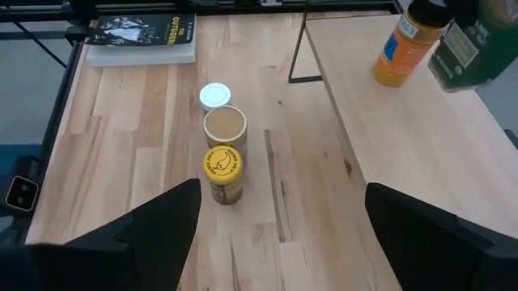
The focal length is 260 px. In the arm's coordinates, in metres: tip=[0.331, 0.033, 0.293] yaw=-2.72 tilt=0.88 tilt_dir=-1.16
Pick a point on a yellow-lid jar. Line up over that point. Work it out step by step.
Yellow-lid jar: pixel (222, 160)
Spot straight below the gripper: (266, 267)
Gap right in the image ~ -0.057 m
Gap up in the image ~ 0.111 m
Image right, in the arm's axes = (cos(yaw), sin(yaw)) = (cos(-2.72), sin(-2.72)) = (-0.912, -0.409)
Image up, in the arm's axes = (-sin(yaw), cos(yaw)) = (0.409, -0.912)
Move = gap right * image right + gap up * image up = -0.057 * (-0.912, -0.409) + 0.111 * (0.409, -0.912) = (0.097, -0.078) m
Target = tip + move = (0.331, 0.033) + (0.097, -0.078) = (0.428, -0.045) m
Distance to move = sqrt(0.097**2 + (-0.078)**2) = 0.124 m
Lined up to begin with (within 0.02 m)? 0.124 >= 0.02, so no
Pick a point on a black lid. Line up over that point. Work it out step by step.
Black lid: pixel (430, 13)
Spot straight below the gripper: (266, 267)
Gap right in the image ~ 0.160 m
Gap up in the image ~ 0.208 m
Image right, in the arm's axes = (cos(yaw), sin(yaw)) = (cos(-2.72), sin(-2.72)) = (-0.912, -0.409)
Image up, in the arm's axes = (-sin(yaw), cos(yaw)) = (0.409, -0.912)
Move = gap right * image right + gap up * image up = 0.160 * (-0.912, -0.409) + 0.208 * (0.409, -0.912) = (-0.061, -0.255) m
Target = tip + move = (0.331, 0.033) + (-0.061, -0.255) = (0.270, -0.222) m
Distance to move = sqrt((-0.061)**2 + (-0.255)**2) = 0.262 m
Lined up to begin with (within 0.02 m)? 0.262 >= 0.02, so no
